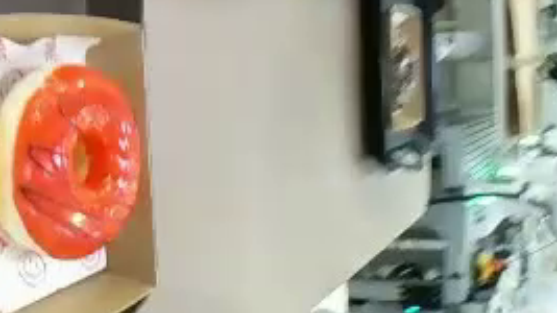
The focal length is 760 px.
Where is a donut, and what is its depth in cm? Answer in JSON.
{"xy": [61, 163], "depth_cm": 32.0}
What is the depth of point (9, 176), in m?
0.300
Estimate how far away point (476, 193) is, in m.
2.581
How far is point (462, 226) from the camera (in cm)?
252.2
